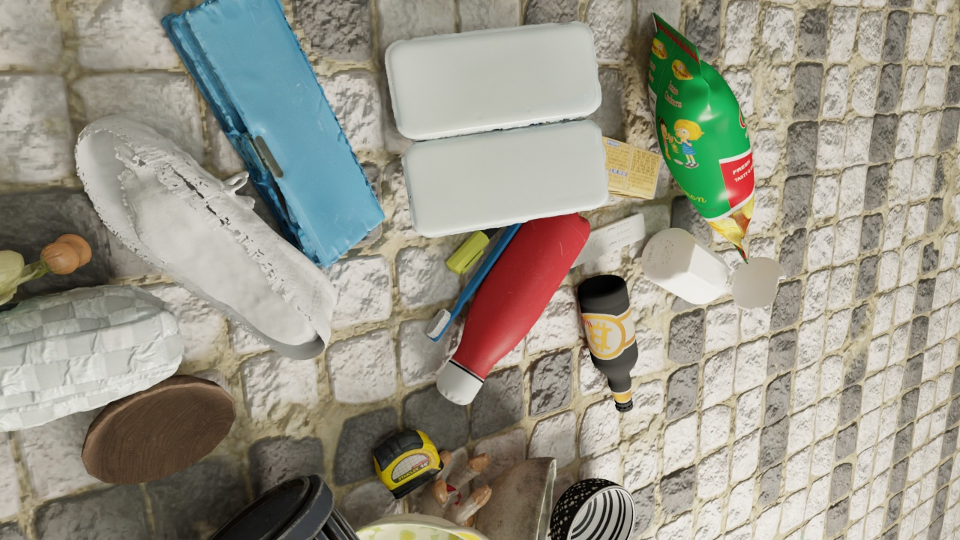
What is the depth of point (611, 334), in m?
0.825
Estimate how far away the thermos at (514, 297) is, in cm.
73.5
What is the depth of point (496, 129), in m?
0.644
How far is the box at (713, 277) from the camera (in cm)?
86.2
